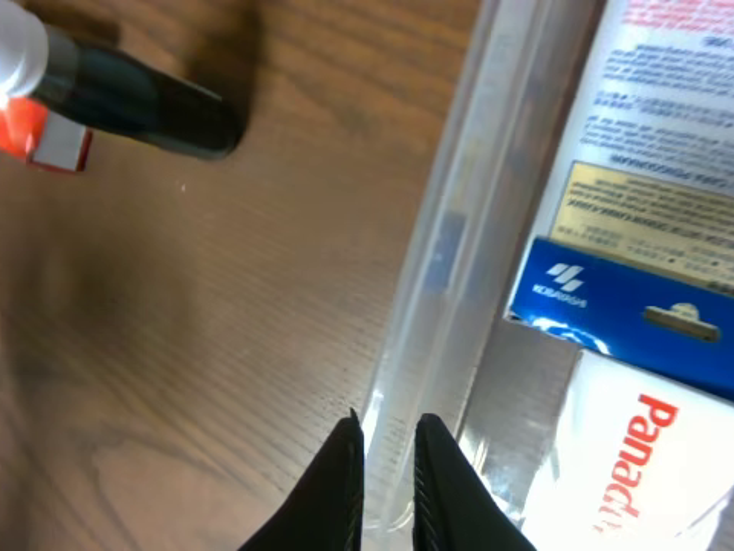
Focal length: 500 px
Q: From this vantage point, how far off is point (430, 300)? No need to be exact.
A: Point (430, 300) appears at a camera distance of 208 mm.
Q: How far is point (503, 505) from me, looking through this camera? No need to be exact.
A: Relative to the camera, point (503, 505) sits at a depth of 198 mm.
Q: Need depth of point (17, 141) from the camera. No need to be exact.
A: From the lens, point (17, 141) is about 263 mm away.
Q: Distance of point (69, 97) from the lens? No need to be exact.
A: The distance from the camera to point (69, 97) is 175 mm.
